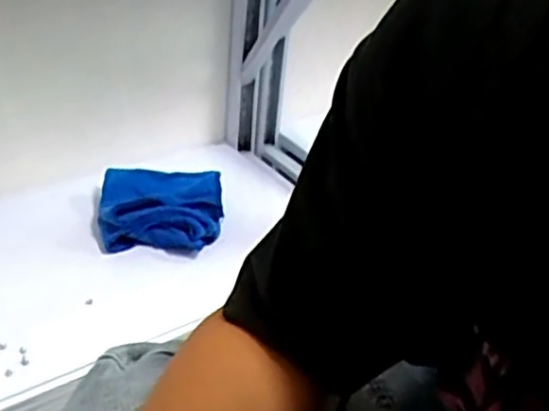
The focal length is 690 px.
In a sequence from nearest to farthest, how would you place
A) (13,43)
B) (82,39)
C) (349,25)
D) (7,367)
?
(7,367) → (13,43) → (82,39) → (349,25)

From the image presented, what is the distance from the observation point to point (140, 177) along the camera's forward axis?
1014mm

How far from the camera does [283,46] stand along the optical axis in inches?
45.37

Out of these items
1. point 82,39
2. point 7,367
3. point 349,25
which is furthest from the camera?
point 349,25

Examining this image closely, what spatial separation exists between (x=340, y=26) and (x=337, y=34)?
15 millimetres

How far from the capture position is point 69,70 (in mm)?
1062

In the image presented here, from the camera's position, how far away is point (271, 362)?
0.373 m

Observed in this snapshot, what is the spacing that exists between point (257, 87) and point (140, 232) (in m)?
0.377

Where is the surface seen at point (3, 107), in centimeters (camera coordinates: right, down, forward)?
(-40.5, -14.7, 101.6)

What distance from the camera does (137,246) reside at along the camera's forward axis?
0.952m

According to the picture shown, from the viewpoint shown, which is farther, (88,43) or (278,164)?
(278,164)

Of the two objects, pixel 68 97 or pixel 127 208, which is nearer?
pixel 127 208

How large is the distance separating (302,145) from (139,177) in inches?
15.97

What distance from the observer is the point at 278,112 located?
1.252 meters

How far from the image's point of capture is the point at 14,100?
39.83 inches

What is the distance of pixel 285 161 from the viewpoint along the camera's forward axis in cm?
132.2

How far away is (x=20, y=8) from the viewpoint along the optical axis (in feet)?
2.921

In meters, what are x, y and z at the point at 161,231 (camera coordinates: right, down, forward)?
(-0.156, 0.036, 0.942)

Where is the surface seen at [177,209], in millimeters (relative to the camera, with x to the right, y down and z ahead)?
(-135, 5, 950)

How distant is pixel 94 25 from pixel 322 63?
0.409 metres

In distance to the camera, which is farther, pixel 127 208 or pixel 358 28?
pixel 358 28

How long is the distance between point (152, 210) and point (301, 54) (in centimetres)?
42.3

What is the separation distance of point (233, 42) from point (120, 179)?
30.6cm
